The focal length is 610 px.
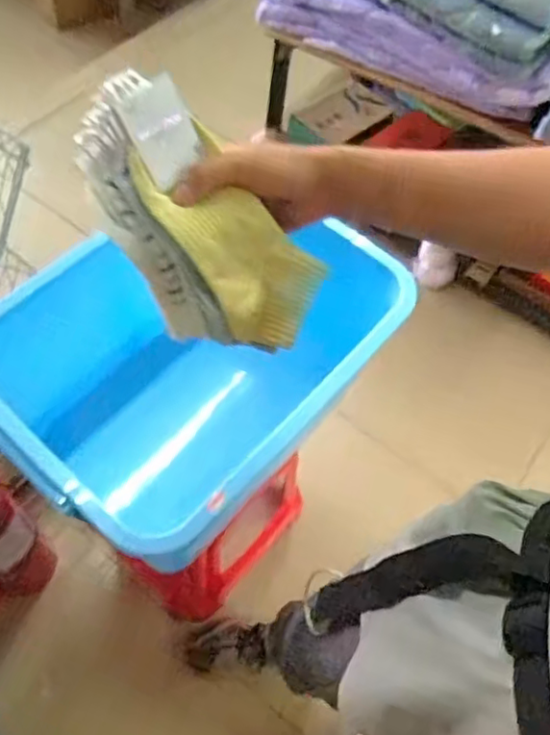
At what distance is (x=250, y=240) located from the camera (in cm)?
45.4

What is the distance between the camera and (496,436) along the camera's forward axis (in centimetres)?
149.1

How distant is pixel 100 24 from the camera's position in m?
2.410

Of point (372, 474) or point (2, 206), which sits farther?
point (372, 474)

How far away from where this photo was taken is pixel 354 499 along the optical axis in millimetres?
1513

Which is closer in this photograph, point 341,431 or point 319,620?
point 319,620

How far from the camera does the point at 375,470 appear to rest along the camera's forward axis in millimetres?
1516

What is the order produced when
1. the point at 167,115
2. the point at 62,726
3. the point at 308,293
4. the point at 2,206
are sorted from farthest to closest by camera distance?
the point at 62,726
the point at 2,206
the point at 308,293
the point at 167,115

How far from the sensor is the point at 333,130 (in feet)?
5.663

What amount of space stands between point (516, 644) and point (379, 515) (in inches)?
46.54

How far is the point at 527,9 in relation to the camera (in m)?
1.119

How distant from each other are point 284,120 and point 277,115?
0.031 m

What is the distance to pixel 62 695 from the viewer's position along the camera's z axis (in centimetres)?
147.0

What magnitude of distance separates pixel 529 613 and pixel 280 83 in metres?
1.675

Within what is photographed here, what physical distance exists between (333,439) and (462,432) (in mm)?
309

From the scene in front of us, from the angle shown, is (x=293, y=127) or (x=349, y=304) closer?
(x=349, y=304)

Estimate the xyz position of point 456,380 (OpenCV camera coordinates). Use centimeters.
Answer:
(42.7, 2.9, 146.8)

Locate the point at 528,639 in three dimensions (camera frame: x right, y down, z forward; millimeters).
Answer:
(140, 150, 354)

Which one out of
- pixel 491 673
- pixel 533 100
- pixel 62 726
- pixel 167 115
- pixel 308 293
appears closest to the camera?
pixel 491 673

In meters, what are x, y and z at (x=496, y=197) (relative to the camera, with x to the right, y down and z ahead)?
(0.164, -0.126, 0.454)

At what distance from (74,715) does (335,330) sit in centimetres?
110.7

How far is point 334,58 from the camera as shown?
1392mm

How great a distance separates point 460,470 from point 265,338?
116.7 centimetres
